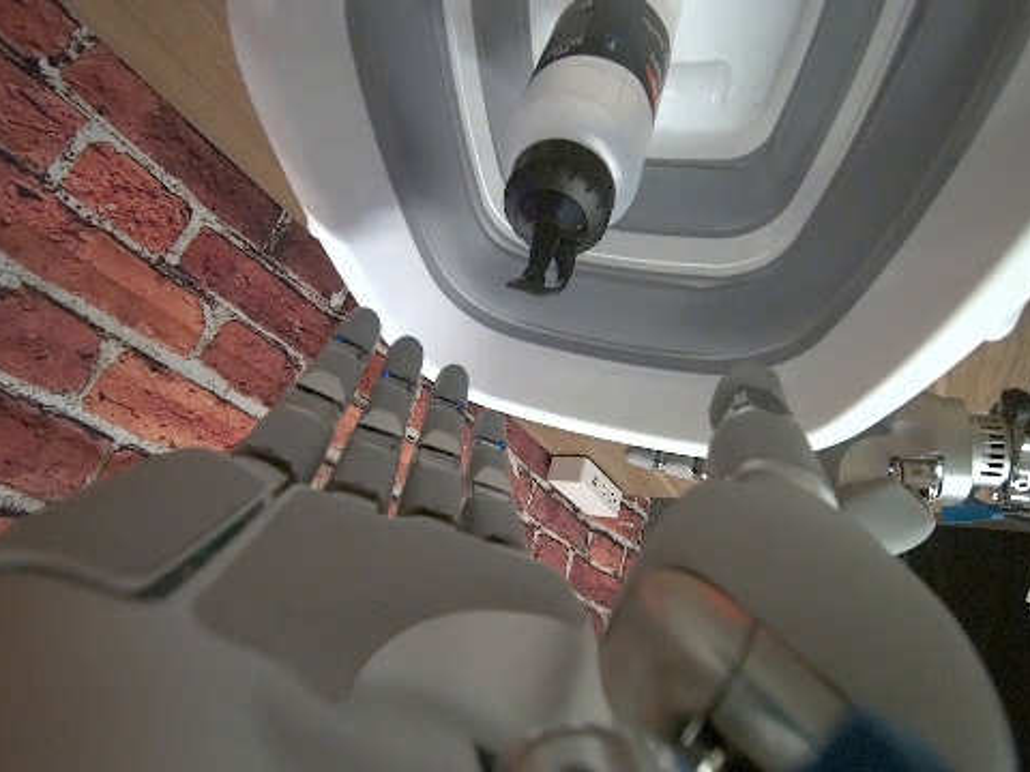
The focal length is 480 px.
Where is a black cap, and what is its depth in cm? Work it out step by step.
Location: (561, 189)
Edge pixels: (507, 217), (608, 217)
Span in the image = 608 - 507 = 101 px
True span ≈ 4.0 cm
Distance = focal length · true span / span in the image = 480 · 4.0 / 101 = 19.0 cm
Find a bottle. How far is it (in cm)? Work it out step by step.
Location: (580, 131)
Edge pixels: (512, 122), (645, 157)
Span in the image = √((645 - 512)² + (157 - 122)²) = 138 px
True span ≈ 5.8 cm
Distance = focal length · true span / span in the image = 480 · 5.8 / 138 = 20.2 cm
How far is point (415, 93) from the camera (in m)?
0.207
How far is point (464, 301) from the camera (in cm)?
28.1
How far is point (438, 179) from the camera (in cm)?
24.3
